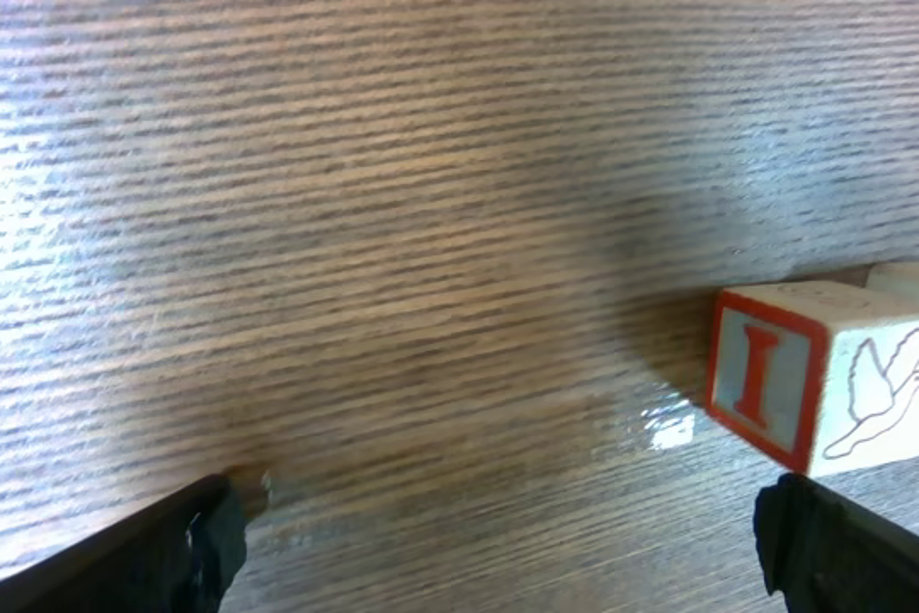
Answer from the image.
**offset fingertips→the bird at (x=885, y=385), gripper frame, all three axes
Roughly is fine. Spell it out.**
seven centimetres right, two centimetres up, one centimetre forward

